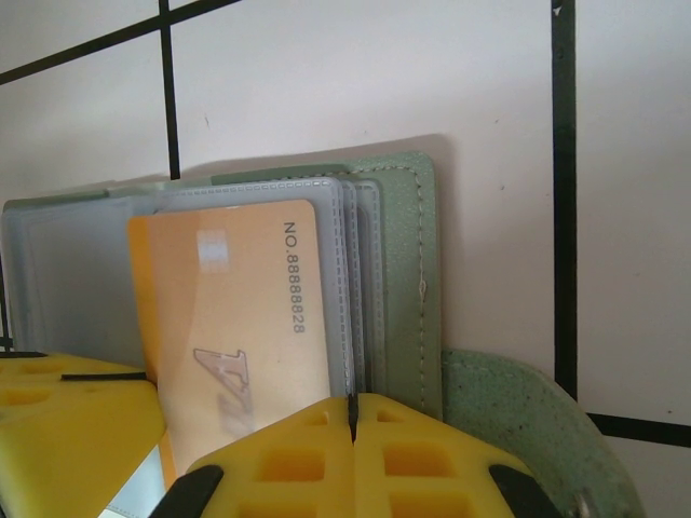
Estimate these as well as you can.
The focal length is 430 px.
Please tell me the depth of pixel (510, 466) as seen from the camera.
6.2 centimeters.
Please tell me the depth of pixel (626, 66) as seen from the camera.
7.3 centimeters.
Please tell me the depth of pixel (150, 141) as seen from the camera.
12.5 centimeters.
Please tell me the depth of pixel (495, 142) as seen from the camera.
8.4 centimeters.
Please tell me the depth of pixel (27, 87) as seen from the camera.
14.9 centimeters.
